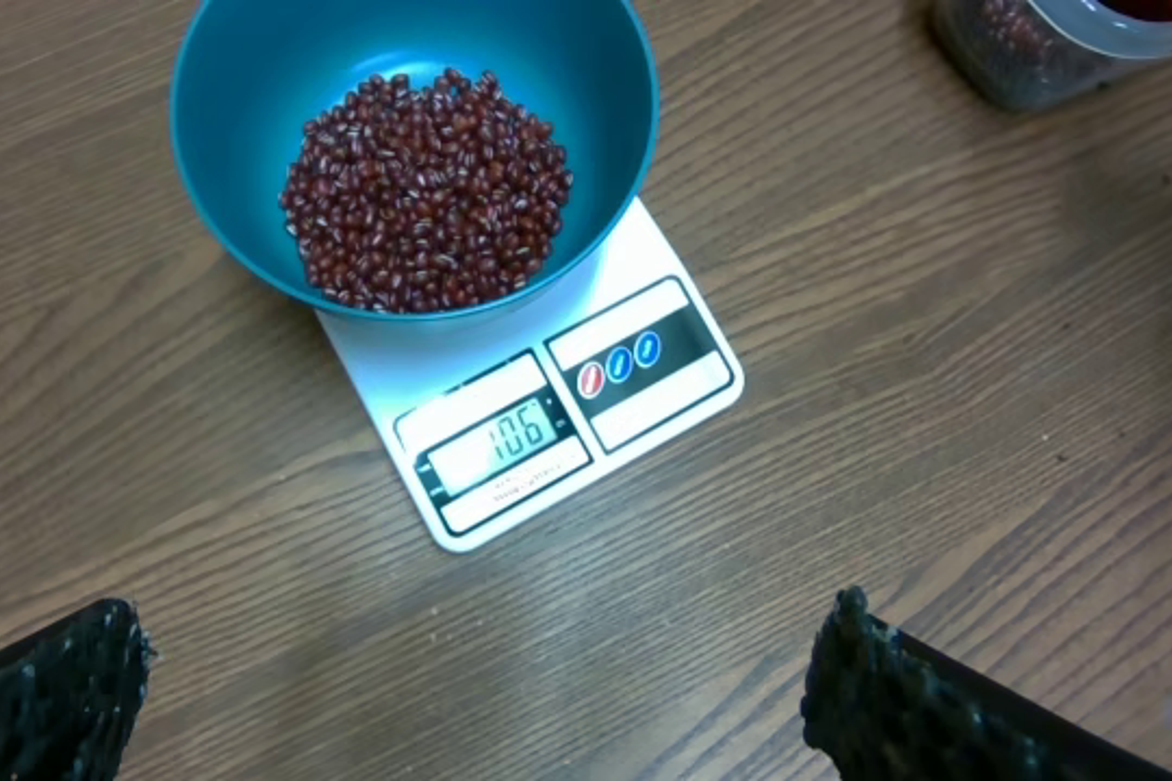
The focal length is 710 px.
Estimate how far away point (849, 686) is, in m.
0.09
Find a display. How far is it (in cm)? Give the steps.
Pixel: (513, 434)
Edge pixels: (439, 475), (548, 416)
Size in the image = √((548 − 439)² + (475 − 416)²) = 124 px
True size ≈ 5.2 cm
Distance = focal length × true size / size in the image = 710 × 5.2 / 124 = 29.8 cm
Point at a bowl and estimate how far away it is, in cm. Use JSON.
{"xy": [276, 57], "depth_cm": 28.2}
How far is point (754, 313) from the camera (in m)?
0.33
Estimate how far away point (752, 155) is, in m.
0.35
